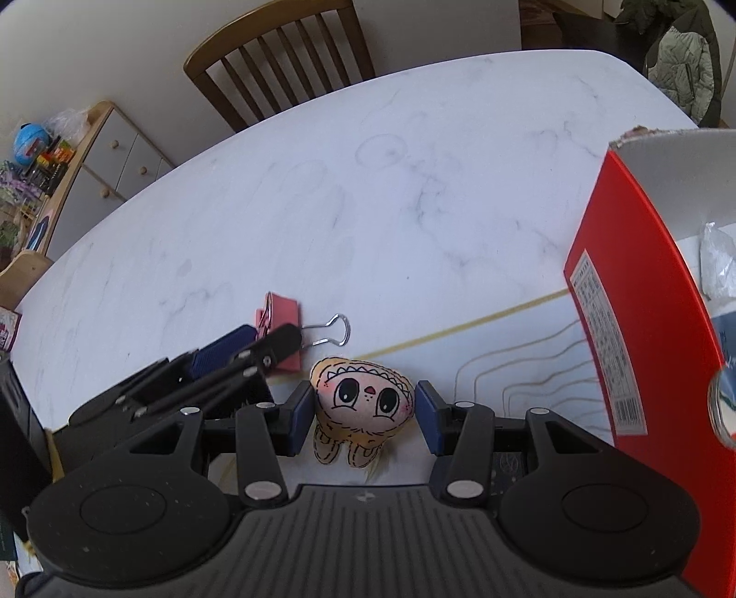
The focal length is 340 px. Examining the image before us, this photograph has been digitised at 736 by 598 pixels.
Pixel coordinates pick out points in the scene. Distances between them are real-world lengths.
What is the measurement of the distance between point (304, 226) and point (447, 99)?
185 mm

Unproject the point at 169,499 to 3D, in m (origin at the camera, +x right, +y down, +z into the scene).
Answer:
(-0.035, 0.035, 0.048)

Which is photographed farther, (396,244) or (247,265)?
(247,265)

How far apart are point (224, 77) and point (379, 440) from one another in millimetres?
966

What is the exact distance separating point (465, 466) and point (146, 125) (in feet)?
3.979

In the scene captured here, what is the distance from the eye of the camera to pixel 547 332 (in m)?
0.185

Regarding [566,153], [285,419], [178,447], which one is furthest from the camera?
[566,153]

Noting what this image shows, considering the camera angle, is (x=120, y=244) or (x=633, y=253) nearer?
(x=633, y=253)

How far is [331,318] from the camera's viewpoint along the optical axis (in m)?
0.230

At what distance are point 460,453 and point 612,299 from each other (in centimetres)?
12.2

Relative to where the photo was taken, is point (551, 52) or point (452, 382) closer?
point (452, 382)

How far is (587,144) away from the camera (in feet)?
0.724

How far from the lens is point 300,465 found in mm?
197

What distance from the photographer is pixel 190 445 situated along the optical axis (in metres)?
0.069

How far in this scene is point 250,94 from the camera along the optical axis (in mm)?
778

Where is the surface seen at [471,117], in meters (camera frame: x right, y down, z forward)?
(0.096, -0.170, 0.264)

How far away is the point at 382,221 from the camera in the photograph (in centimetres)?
24.7

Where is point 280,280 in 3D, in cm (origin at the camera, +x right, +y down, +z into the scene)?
(-6.3, -2.0, 25.4)

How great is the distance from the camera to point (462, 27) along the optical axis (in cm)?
77.2

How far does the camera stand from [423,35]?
79.2cm

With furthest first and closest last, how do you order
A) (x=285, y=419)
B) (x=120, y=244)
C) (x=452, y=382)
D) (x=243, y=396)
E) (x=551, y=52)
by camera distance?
(x=120, y=244), (x=551, y=52), (x=452, y=382), (x=243, y=396), (x=285, y=419)

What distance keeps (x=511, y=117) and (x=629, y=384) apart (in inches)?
9.43

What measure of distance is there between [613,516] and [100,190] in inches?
38.57
